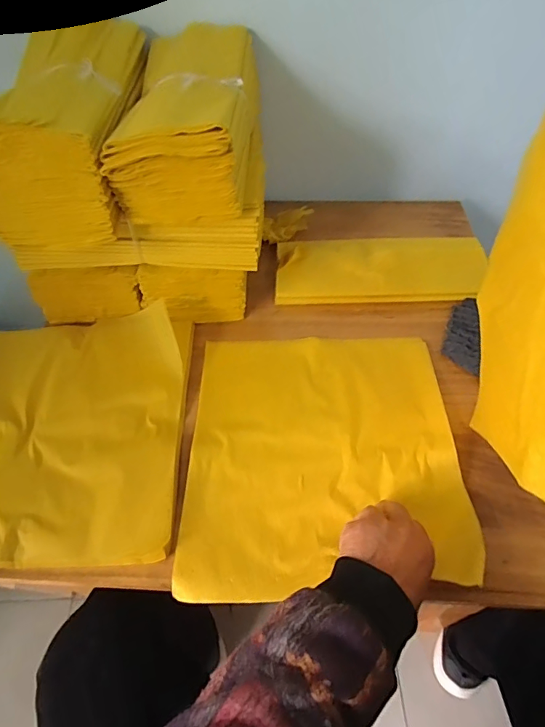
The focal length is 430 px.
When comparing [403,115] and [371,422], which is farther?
[403,115]

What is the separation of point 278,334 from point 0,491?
37.5 cm

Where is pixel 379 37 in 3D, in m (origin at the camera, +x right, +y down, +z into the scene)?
(0.313, -0.952, 1.263)

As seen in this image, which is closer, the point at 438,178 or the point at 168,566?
the point at 168,566

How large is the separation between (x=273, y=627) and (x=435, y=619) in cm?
59.9

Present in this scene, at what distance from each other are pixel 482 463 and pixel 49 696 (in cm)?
47.8

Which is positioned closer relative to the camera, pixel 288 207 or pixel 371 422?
pixel 371 422

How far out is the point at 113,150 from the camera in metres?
0.439

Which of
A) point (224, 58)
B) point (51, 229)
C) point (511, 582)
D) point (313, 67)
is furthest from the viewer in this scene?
point (313, 67)

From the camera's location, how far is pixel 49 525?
1.451 ft

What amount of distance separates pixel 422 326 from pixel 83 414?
45.7 centimetres

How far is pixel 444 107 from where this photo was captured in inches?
51.36

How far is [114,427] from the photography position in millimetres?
510

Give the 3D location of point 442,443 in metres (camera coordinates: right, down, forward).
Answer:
(0.188, 0.088, 0.478)

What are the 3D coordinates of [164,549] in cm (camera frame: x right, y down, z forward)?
(-10.6, 18.4, 42.6)

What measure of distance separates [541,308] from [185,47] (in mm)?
566

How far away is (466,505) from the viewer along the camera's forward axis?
0.434 meters

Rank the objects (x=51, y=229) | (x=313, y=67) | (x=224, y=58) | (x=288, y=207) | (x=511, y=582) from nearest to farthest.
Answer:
(x=511, y=582) < (x=51, y=229) < (x=224, y=58) < (x=288, y=207) < (x=313, y=67)

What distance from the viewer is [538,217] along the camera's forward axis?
328mm

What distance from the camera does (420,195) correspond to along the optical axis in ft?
5.073

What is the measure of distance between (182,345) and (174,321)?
0.169ft

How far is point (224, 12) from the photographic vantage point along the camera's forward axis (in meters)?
1.282

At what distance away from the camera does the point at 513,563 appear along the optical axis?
0.418 metres
